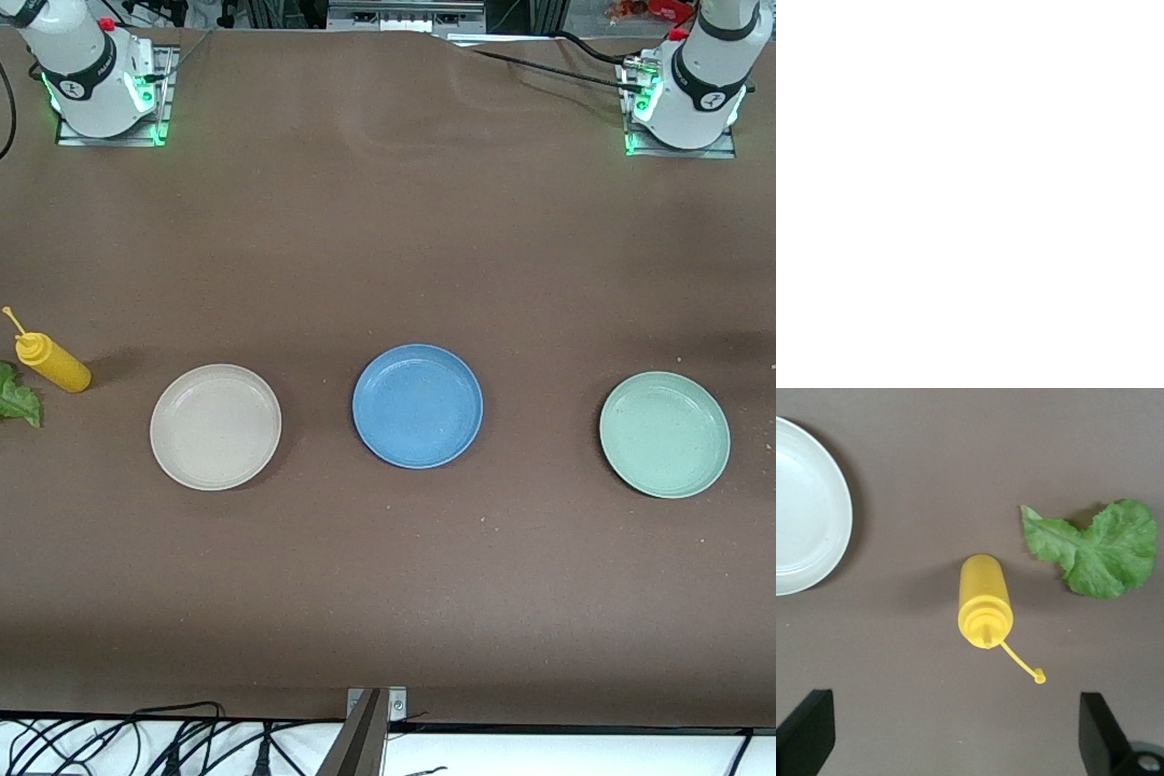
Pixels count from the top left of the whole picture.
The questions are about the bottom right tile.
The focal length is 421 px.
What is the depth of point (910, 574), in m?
0.491
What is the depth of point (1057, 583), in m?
0.501
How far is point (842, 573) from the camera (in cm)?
48.7
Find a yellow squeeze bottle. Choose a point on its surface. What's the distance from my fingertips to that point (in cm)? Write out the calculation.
Where the fingertips would meet: pixel (960, 702), depth ≈ 16.4 cm
Yellow squeeze bottle: pixel (983, 599), depth ≈ 36.2 cm
Forward = object depth - fingertip depth = 36.2 - 16.4 = 19.8 cm
Right of the fingertips ≈ 0.7 cm
Down from the fingertips ≈ -1.6 cm
Straight-line distance = √(forward² + right² + down²) = √(19.8² + 0.7² + (-1.6)²) = 19.9 cm
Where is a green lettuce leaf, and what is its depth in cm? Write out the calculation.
Position in the image: (1098, 547)
Opposite edges: (1034, 555), (1155, 546)
Span in pixels = √((1155 - 1034)² + (555 - 546)²) = 121 px
Physical span ≈ 14.2 cm
Distance = focal length · physical span / span in pixels = 421 · 14.2 / 121 = 49.4 cm
